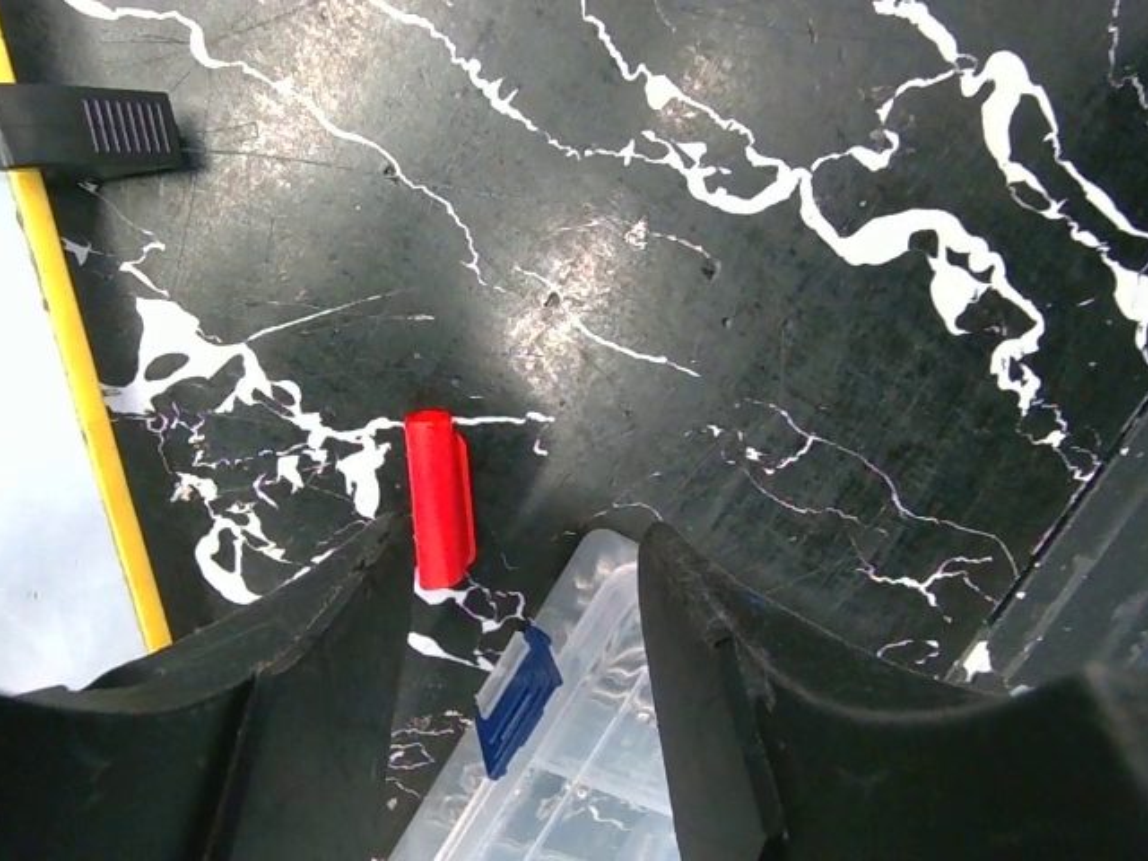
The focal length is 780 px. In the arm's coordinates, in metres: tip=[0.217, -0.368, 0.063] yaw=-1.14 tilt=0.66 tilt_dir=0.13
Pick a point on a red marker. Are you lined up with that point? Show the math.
Red marker: pixel (434, 443)
Going straight down, the gripper lands at: (485, 468)
Error right in the picture ≈ -0.012 m
Error up in the picture ≈ 0.009 m
Picture right, in the arm's axes = (cos(yaw), sin(yaw)) = (cos(-1.14), sin(-1.14)) = (0.418, -0.909)
Picture up, in the arm's axes = (-sin(yaw), cos(yaw)) = (0.909, 0.418)
Move = error right * picture right + error up * picture up = -0.012 * (0.418, -0.909) + 0.009 * (0.909, 0.418) = (0.003, 0.015) m
Target = tip + move = (0.217, -0.368) + (0.003, 0.015) = (0.220, -0.353) m
Length of the move = sqrt(0.003^2 + 0.015^2) = 0.015 m
Lined up (within 0.02 m)? 0.015 < 0.02, so yes
